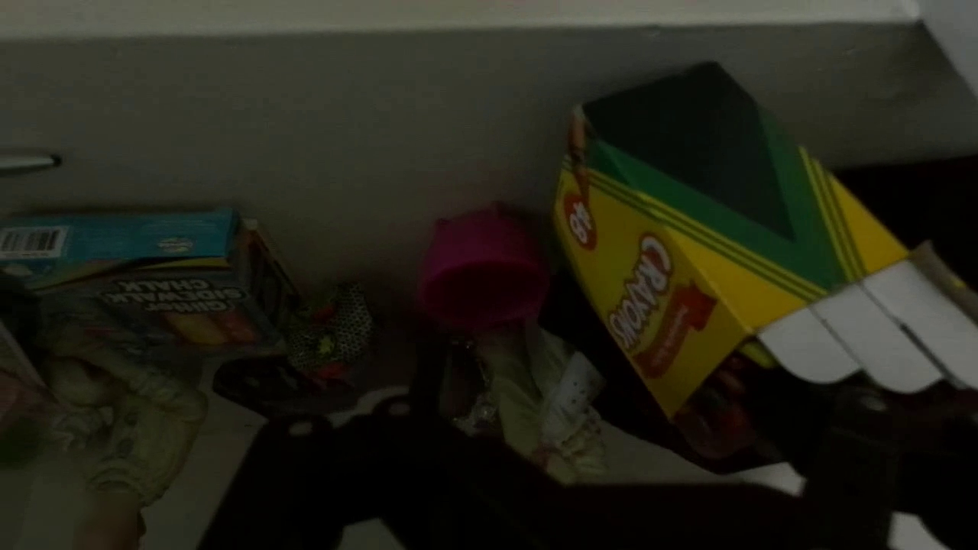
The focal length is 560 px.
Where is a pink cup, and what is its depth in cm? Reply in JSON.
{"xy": [485, 267], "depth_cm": 24.6}
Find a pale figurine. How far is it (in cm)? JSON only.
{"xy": [528, 389], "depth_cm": 29.5}
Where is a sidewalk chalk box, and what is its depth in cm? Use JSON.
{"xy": [153, 282], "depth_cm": 21.8}
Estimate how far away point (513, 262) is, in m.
0.227
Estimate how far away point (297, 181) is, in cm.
21.5
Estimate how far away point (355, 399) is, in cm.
41.5
